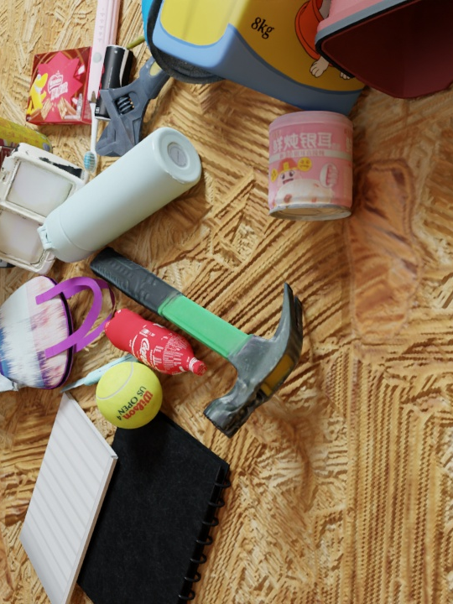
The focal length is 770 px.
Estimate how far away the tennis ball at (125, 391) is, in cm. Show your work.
Edge pixels: (128, 361), (128, 429)
Physical size across the line of sight ≈ 6.7 cm
Size in pixels = 429 - 361 = 68 px
Distance from the camera = focal length * physical size / size in pixels = 770 * 6.7 / 68 = 75.9 cm
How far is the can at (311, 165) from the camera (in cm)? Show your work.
Edge pixels: (311, 111), (312, 221)
Physical size across the line of sight ≈ 8.8 cm
Size in pixels = sqrt((312 - 311)^2 + (221 - 111)^2) = 110 px
Distance from the camera = focal length * physical size / size in pixels = 770 * 8.8 / 110 = 61.6 cm
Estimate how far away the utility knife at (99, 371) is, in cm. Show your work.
Edge pixels: (65, 392), (132, 355)
Physical size across the line of sight ≈ 8.6 cm
Size in pixels = sqrt((132 - 65)^2 + (392 - 355)^2) = 77 px
Distance from the camera = focal length * physical size / size in pixels = 770 * 8.6 / 77 = 86.0 cm
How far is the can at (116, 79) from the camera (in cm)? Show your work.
Edge pixels: (121, 46), (106, 120)
Physical size across the line of sight ≈ 8.4 cm
Size in pixels = sqrt((121 - 106)^2 + (120 - 46)^2) = 76 px
Distance from the camera = focal length * physical size / size in pixels = 770 * 8.4 / 76 = 85.1 cm
